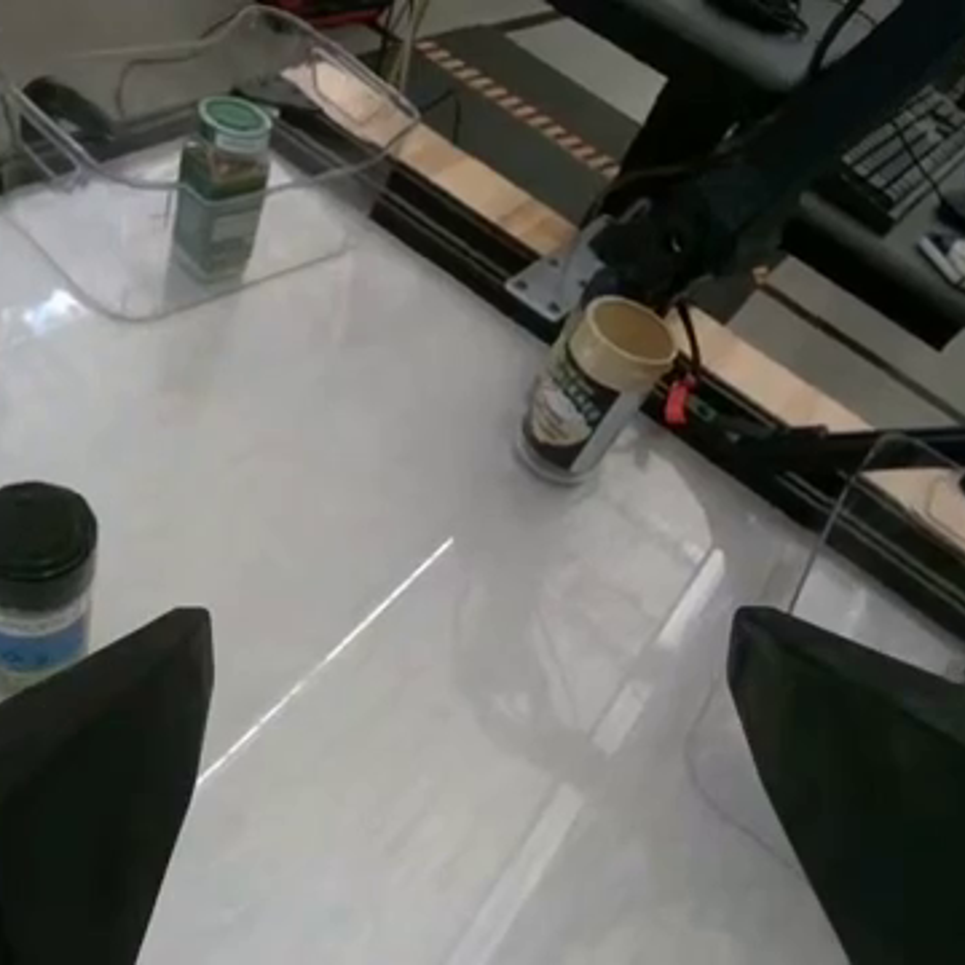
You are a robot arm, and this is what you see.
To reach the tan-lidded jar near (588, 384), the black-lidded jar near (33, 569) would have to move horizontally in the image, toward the right.
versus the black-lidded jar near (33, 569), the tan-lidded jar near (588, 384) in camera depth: farther
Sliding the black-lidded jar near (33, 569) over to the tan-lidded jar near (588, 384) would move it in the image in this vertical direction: up.
